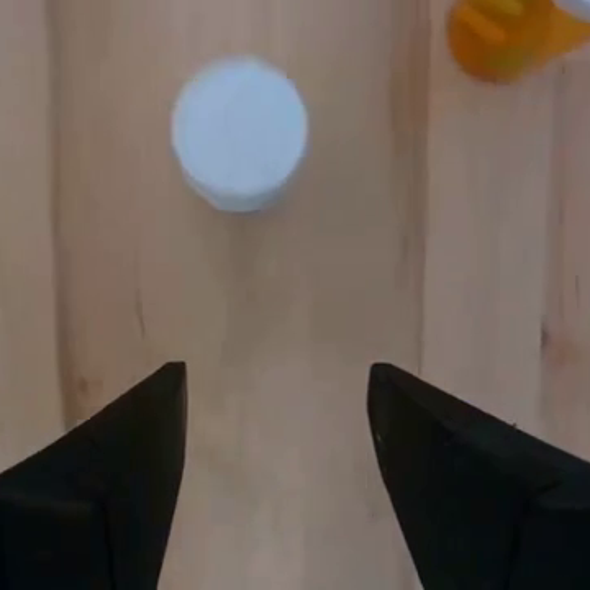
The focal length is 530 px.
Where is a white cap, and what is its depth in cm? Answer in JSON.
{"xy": [240, 113], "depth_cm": 13.1}
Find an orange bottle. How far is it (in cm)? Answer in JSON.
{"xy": [508, 33], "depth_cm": 16.3}
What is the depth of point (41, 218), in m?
0.200
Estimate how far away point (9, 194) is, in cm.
19.9
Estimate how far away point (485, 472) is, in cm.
6.7
